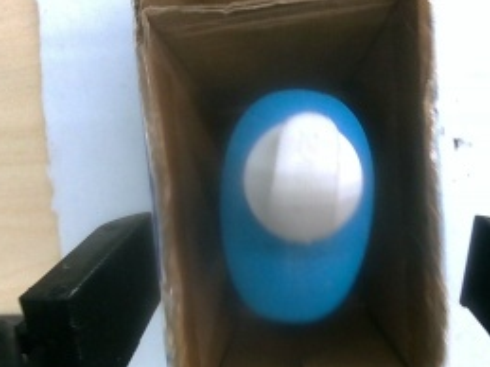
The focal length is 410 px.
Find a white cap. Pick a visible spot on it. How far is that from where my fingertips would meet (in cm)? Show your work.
Where the fingertips would meet: pixel (306, 250), depth: about 11.4 cm
White cap: pixel (296, 207), depth: about 10.7 cm
Forward = object depth - fingertip depth = 10.7 - 11.4 = -0.7 cm
Right of the fingertips: about -0.3 cm
Down from the fingertips: about -1.2 cm
Total distance = sqrt(forward^2 + right^2 + down^2) = sqrt((-0.7)^2 + (-0.3)^2 + (-1.2)^2) = 1.4 cm
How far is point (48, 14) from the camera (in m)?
0.309
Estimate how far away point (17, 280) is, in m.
0.332
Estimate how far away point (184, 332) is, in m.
0.147
